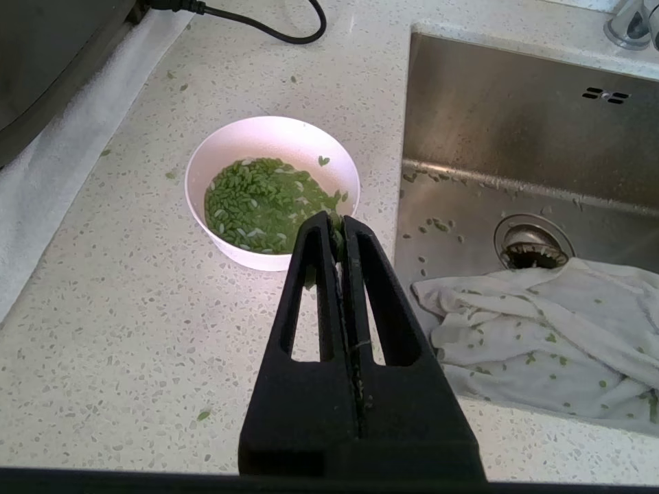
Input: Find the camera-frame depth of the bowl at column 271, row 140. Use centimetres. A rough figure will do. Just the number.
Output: 36
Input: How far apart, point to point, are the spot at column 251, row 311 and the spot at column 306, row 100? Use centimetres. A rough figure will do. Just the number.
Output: 23
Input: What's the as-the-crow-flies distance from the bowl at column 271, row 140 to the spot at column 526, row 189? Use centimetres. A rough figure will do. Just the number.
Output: 50
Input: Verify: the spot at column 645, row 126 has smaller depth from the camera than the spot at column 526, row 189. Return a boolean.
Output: True
